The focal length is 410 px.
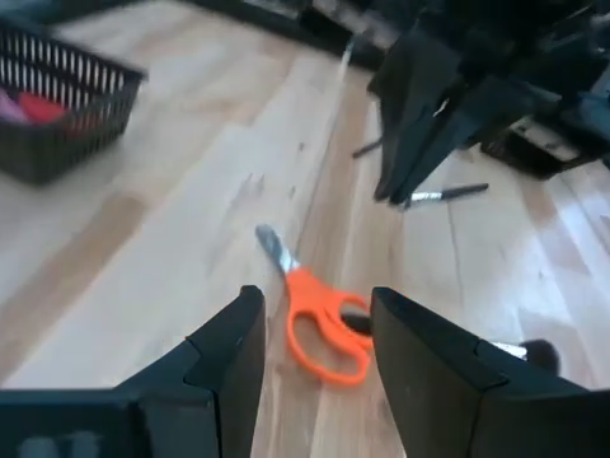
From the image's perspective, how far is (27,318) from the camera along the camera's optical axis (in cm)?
18.8

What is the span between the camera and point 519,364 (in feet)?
0.219

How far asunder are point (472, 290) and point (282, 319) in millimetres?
153

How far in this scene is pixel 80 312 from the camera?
0.653 feet

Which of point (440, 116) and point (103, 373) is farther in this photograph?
point (440, 116)

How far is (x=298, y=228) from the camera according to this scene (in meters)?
0.301

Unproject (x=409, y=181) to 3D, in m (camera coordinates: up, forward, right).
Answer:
(0.024, 0.209, 0.052)

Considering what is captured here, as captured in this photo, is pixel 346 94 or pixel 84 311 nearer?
pixel 84 311

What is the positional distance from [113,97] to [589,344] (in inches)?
14.58

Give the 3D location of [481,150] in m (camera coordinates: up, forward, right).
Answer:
(0.097, 0.521, 0.218)

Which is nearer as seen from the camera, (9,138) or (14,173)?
(9,138)

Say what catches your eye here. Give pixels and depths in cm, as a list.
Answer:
- short silver blade [275, 246]: 27.7 cm

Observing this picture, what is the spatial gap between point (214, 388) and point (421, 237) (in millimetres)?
303

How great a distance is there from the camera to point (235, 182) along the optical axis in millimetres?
320

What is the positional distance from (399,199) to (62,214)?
198 millimetres

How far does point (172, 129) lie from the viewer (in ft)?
1.158

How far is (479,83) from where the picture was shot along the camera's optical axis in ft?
0.687

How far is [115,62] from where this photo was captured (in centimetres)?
29.6
